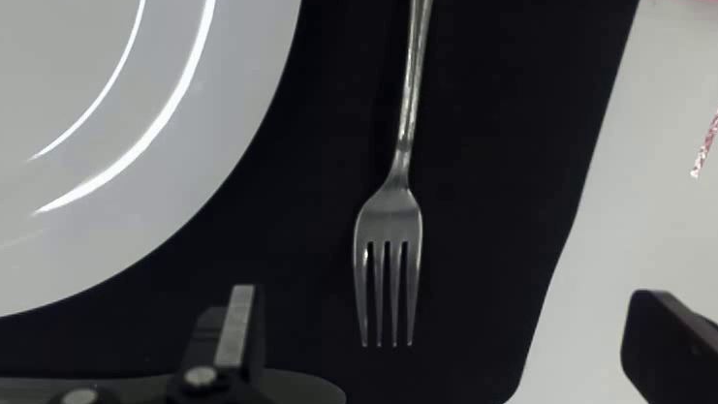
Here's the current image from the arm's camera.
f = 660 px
Give me the depth of the spot at pixel (34, 84).
Answer:
7.8 inches
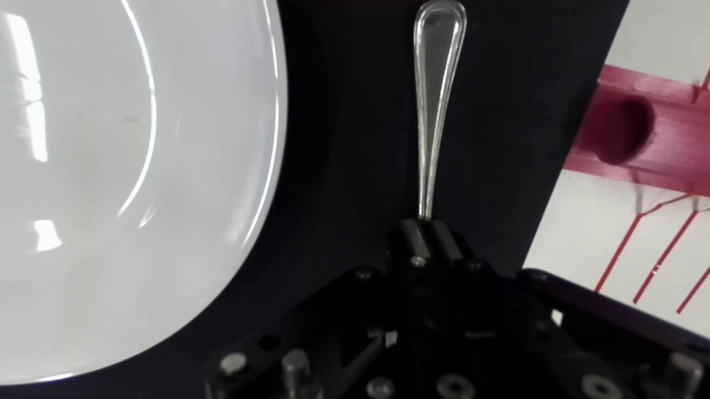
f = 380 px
Give me the depth of the silver utensil at (436, 66).
Answer:
5.5 inches
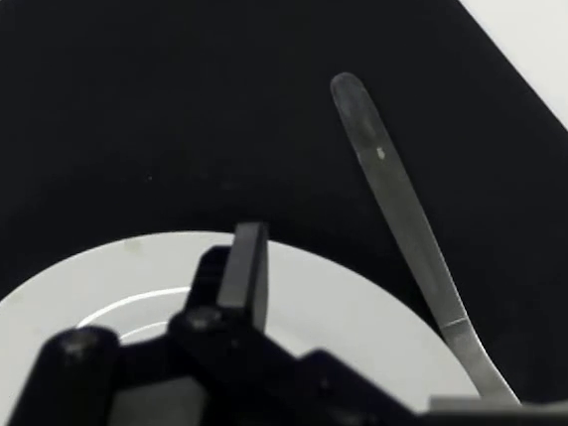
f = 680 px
Give me the depth of the spot at pixel (474, 123).
Answer:
10.1 inches
